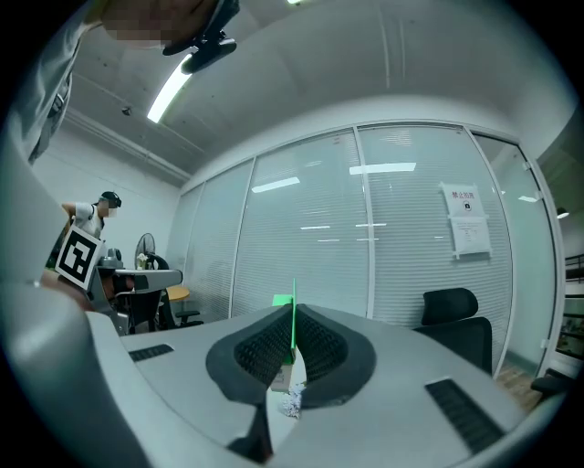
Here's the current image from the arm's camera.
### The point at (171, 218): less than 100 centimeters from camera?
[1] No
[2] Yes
[1] No

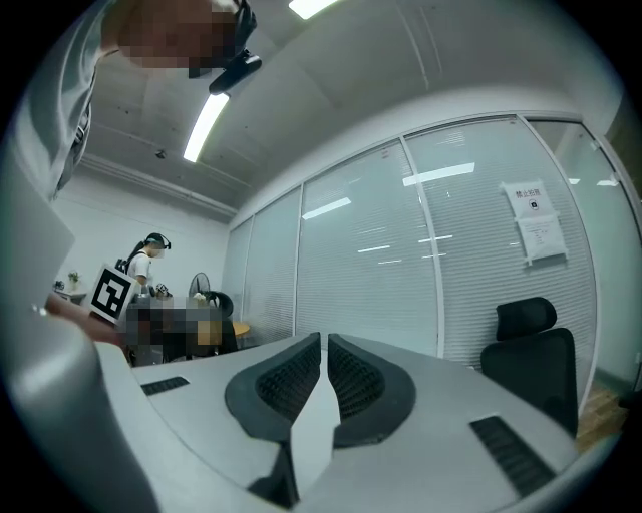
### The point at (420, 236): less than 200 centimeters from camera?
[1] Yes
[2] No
[1] Yes

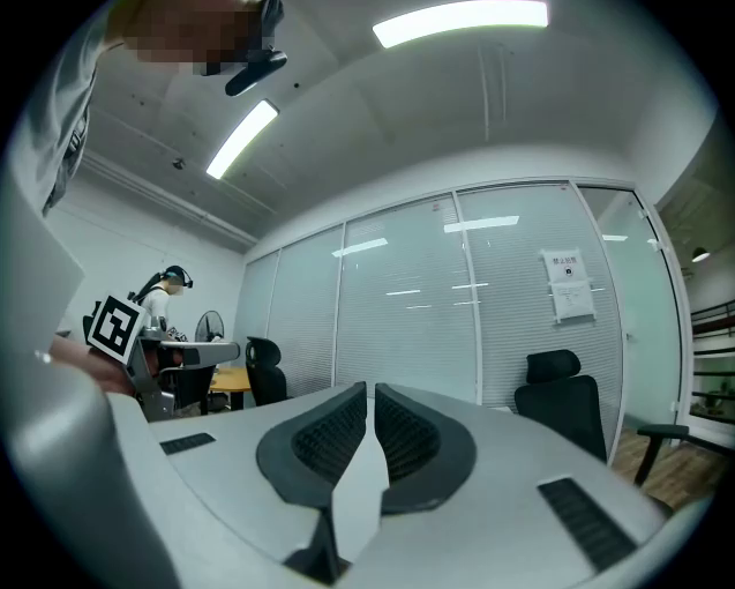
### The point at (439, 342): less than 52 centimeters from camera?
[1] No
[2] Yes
[1] No

